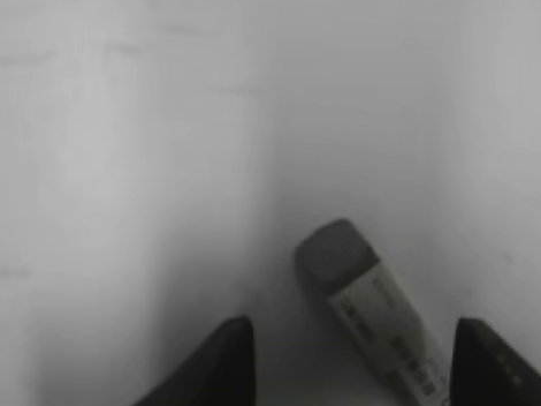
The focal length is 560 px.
### what's the side-to-side gap from the fingers to the eraser at [378, 333]
Answer in mm. A rough figure will do.
6 millimetres right.

### How far should I advance the hand so its fingertips are level with the eraser at [378, 333]?
[A] 57 millimetres
[B] 27 millimetres
[C] 13 millimetres
[D] 119 millimetres
C

